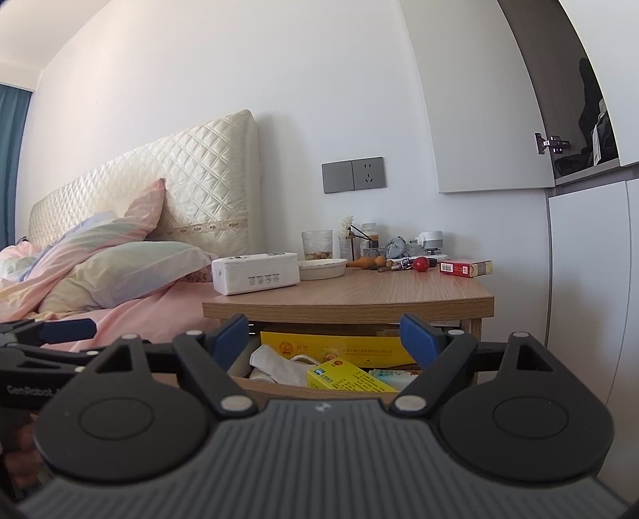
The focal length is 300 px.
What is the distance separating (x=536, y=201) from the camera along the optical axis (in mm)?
648

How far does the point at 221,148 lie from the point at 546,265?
960mm

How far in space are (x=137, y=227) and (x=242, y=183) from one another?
31.2 cm

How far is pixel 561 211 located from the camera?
56.7 cm

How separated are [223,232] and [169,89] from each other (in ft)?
2.358

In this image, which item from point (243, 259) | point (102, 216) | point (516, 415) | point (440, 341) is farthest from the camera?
point (102, 216)

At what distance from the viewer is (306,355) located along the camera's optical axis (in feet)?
1.354

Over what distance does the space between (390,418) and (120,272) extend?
56.3 cm

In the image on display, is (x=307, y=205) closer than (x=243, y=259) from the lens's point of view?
No

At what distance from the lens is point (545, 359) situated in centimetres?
6.6

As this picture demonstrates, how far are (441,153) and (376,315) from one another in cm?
54.5

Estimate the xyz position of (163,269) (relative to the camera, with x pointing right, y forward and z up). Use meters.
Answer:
(-0.314, 0.518, -0.043)

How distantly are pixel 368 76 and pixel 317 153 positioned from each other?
283mm

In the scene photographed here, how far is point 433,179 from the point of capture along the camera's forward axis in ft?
2.403

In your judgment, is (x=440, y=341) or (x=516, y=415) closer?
(x=516, y=415)

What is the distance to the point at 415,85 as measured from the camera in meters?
0.721

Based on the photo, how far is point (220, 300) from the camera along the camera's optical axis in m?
0.417

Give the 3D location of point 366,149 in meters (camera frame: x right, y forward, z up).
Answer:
(0.115, 0.776, 0.267)

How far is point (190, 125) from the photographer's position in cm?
92.2

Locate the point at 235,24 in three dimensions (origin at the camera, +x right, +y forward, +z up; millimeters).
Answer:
(-336, 857, 849)

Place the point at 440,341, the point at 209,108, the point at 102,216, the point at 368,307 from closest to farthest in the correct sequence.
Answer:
the point at 440,341
the point at 368,307
the point at 102,216
the point at 209,108

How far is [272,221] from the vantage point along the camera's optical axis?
33.76 inches

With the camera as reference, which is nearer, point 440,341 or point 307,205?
point 440,341
